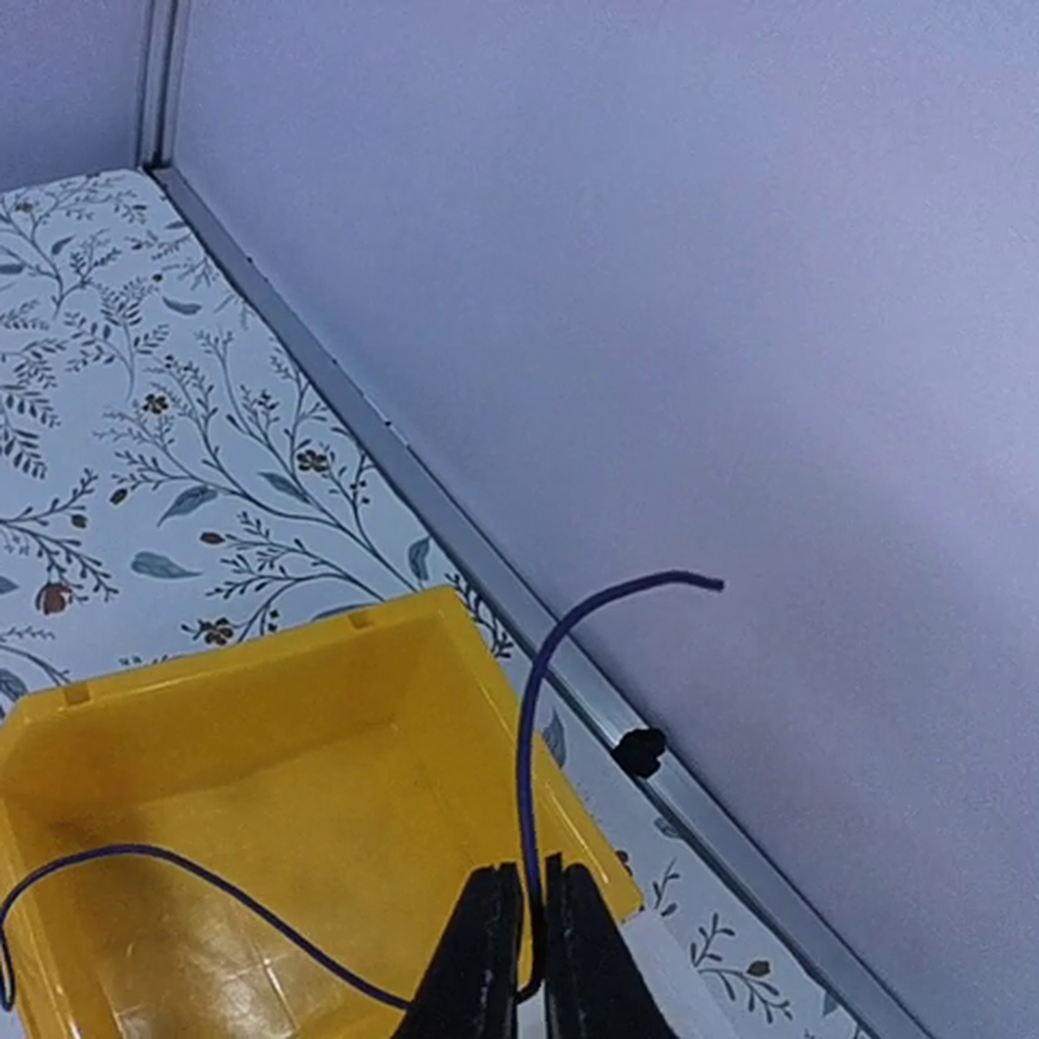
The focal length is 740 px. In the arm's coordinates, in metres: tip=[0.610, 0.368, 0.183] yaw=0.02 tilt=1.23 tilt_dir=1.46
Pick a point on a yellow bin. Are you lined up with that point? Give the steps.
Yellow bin: pixel (330, 758)
Going straight down, the gripper lands at: (369, 1000)
Error right in the picture ≈ -0.022 m
Error up in the picture ≈ 0.089 m
Picture right, in the arm's axes = (cos(yaw), sin(yaw)) = (cos(0.02), sin(0.02)) = (1.000, 0.020)
Picture up, in the arm's axes = (-sin(yaw), cos(yaw)) = (-0.020, 1.000)
Move = error right × picture right + error up × picture up = -0.022 × (1.000, 0.020) + 0.089 × (-0.020, 1.000) = (-0.024, 0.089) m
New position = tip + move = (0.610, 0.368) + (-0.024, 0.089) = (0.586, 0.457) m
Length of the move = √((-0.024)² + 0.089²) = 0.092 m
Lined up (within 0.02 m)? 0.092 ≥ 0.02, so no
